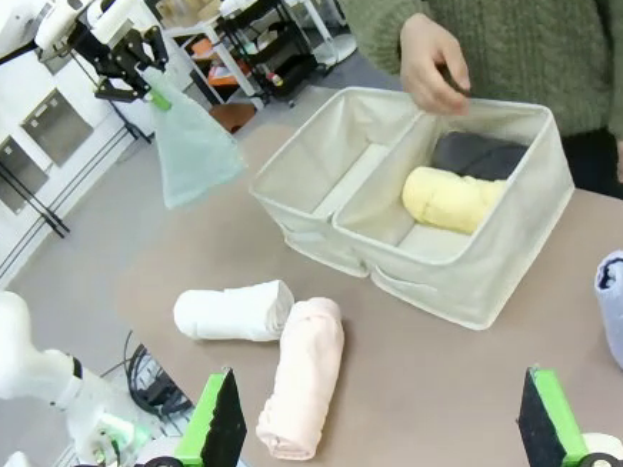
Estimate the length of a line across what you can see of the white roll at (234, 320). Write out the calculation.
Real size ≈ 8.1 cm
Endpoints: (231, 288), (237, 338)
Size in the image = sqrt((237 - 231)^2 + (338 - 288)^2) = 50 px
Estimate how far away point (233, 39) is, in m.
3.13
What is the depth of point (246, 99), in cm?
364.0
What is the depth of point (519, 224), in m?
0.63
